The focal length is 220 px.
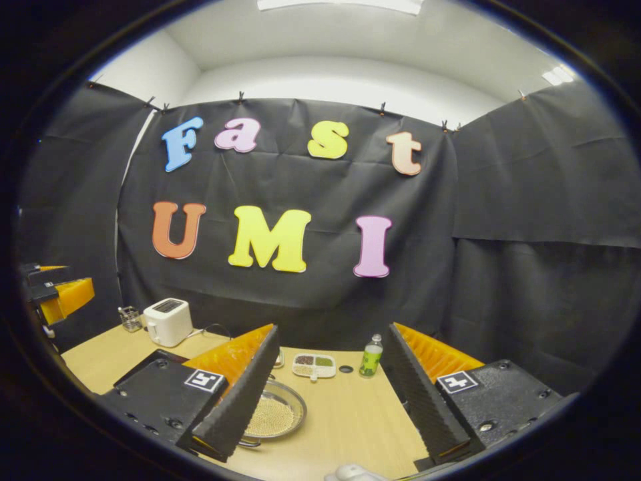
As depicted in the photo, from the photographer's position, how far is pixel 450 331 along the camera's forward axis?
0.861 metres

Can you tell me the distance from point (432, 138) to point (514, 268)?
2.975 feet

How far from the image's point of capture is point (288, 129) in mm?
996

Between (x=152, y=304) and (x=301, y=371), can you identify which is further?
(x=152, y=304)

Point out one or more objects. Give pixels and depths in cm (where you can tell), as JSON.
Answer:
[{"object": "divided snack dish", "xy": [314, 365], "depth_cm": 67.6}, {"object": "small glass", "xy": [130, 318]}, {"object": "pot", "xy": [278, 414]}, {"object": "green bottle", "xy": [371, 357], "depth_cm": 60.2}, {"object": "white toaster", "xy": [168, 321], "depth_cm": 59.6}, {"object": "loop handle", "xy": [247, 443]}]

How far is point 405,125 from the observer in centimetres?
100.6

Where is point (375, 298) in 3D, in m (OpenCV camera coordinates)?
(0.260, 0.311, 0.964)

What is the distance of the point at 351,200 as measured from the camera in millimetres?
983

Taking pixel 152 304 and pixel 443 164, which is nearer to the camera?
pixel 152 304

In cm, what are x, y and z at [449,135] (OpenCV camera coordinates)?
(77.3, -73.9, 98.8)

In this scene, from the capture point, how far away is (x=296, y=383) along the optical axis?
56.6 centimetres

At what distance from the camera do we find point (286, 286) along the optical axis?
3.112 ft

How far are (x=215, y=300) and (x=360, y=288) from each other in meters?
0.694

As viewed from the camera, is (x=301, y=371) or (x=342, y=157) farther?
(x=342, y=157)

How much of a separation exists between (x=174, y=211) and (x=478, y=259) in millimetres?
1484

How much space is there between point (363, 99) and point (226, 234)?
118.6 centimetres

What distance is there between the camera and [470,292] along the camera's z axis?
799 mm

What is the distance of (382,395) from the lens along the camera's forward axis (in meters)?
0.506
